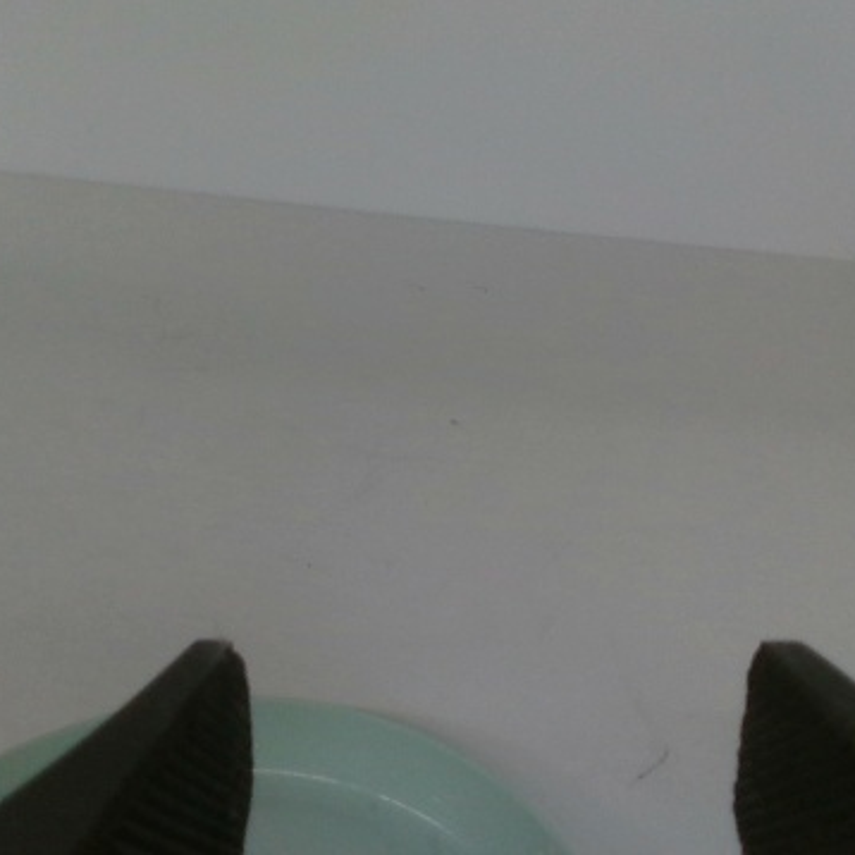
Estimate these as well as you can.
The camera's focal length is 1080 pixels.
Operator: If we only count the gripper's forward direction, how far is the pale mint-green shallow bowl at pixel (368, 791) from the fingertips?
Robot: 128mm.
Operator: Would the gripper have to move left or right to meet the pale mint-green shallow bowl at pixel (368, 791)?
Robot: Left.
